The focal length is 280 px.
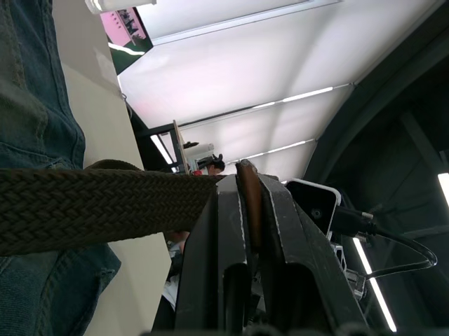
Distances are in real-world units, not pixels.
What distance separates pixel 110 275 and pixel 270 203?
10.61 inches

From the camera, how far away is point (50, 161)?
0.809ft

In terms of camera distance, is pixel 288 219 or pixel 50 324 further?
pixel 50 324

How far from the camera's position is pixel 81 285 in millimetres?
248

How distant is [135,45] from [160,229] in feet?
3.674

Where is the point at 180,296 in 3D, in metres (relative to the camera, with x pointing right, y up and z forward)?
(-0.009, -0.028, 0.059)

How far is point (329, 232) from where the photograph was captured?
0.704 feet

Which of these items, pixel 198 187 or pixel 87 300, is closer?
pixel 198 187

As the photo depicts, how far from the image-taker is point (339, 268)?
6.2 centimetres

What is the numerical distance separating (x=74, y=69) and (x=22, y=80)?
0.152m

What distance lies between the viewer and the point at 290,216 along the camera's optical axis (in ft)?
0.233

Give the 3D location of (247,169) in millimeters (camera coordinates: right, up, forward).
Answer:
(8, -2, 87)

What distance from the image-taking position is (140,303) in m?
0.380

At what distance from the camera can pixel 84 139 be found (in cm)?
32.6

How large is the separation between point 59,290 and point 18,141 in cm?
12.3

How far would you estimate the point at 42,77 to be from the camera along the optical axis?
276 mm

